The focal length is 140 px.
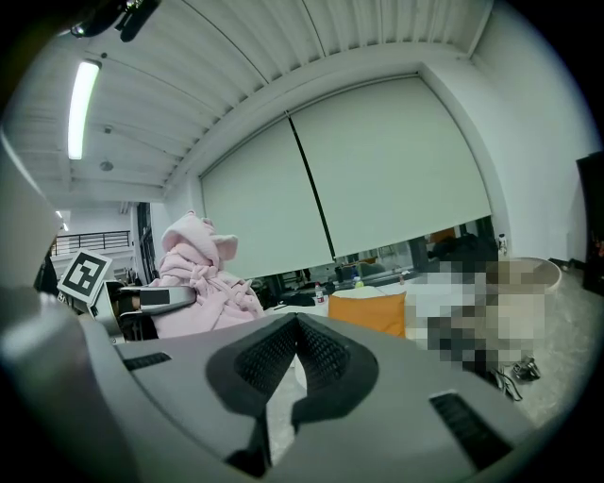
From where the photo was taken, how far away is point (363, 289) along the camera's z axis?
963mm

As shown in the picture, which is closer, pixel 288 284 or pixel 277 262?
pixel 277 262

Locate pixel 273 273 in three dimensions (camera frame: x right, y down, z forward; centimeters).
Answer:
(-31.1, 33.9, 155.5)

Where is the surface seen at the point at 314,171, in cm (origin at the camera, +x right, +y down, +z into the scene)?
(13.3, -70.0, 130.4)

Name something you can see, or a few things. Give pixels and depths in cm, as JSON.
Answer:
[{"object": "orange cushion", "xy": [369, 309], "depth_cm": 73.7}, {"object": "pink cloth", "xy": [198, 284], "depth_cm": 16.9}]

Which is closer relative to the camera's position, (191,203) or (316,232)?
(316,232)

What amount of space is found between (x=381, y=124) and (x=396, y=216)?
3.009ft

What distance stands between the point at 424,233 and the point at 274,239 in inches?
56.80

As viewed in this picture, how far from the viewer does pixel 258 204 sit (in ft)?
5.10

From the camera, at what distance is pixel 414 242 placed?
44.09 inches

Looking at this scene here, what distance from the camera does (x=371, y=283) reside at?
4.318ft

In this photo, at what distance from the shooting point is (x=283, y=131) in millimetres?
1377

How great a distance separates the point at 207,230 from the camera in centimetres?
22.5

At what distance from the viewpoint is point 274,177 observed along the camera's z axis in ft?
4.79

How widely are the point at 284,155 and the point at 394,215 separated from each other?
1.26 meters

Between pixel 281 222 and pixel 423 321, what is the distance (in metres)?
1.42

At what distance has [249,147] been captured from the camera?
1.55 m

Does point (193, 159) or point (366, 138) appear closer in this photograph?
point (366, 138)
